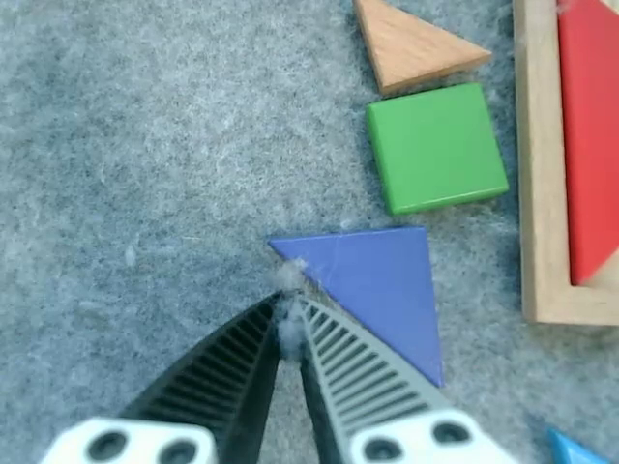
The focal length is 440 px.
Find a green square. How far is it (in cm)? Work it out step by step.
Pixel: (437, 155)
Edges: (377, 161), (494, 137)
Apparent size = sqrt((494 - 377)^2 + (161 - 137)^2) = 119 px
Actual size ≈ 3.5 cm
Depth = focal length * actual size / apparent size = 440 * 3.5 / 119 = 12.9 cm
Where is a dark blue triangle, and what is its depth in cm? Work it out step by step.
Pixel: (374, 271)
Edges: (353, 315), (425, 232)
Apparent size = sqrt((425 - 353)^2 + (315 - 232)^2) = 110 px
Actual size ≈ 3.2 cm
Depth = focal length * actual size / apparent size = 440 * 3.2 / 110 = 12.8 cm
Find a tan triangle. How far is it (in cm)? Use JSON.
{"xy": [411, 52], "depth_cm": 13.4}
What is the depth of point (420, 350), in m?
0.12
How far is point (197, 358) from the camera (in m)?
0.10
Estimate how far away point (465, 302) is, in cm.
13.3
